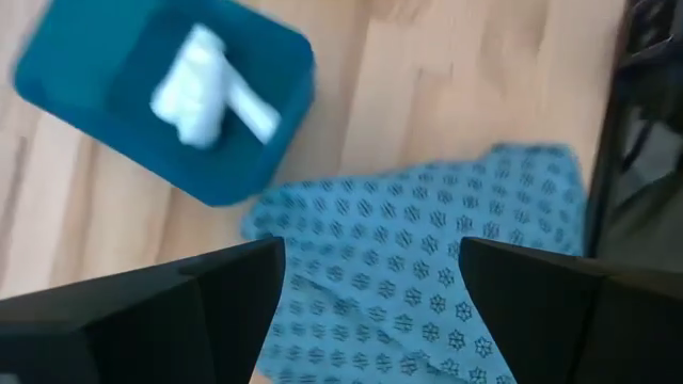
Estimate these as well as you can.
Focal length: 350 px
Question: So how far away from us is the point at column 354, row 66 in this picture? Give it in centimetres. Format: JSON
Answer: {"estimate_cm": 28.6}

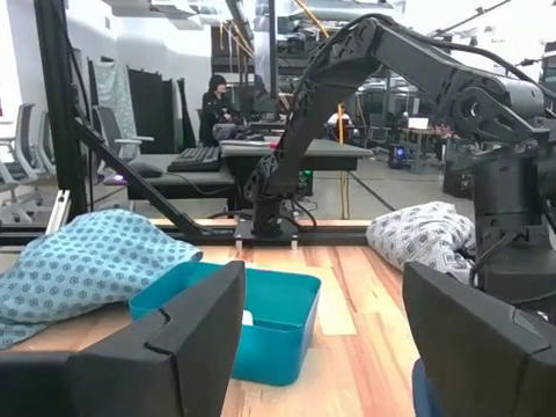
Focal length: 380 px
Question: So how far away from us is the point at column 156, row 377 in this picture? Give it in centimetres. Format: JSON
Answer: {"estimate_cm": 5.0}

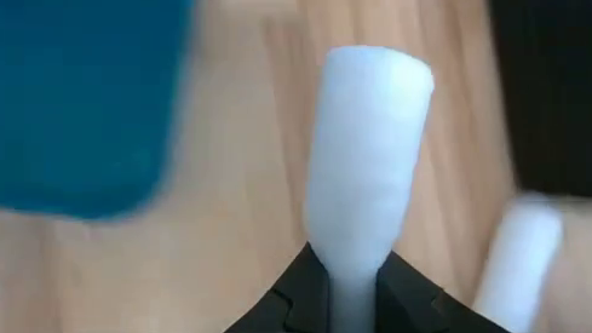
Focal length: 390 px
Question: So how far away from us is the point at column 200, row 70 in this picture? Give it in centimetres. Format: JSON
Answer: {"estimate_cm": 19.8}

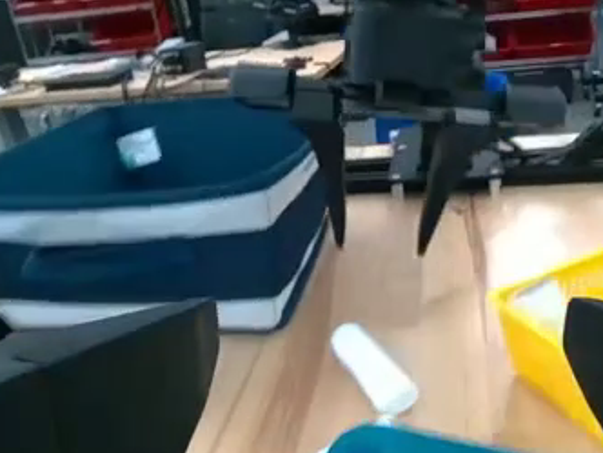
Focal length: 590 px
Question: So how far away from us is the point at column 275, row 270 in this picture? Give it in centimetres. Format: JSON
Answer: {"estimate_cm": 41.7}

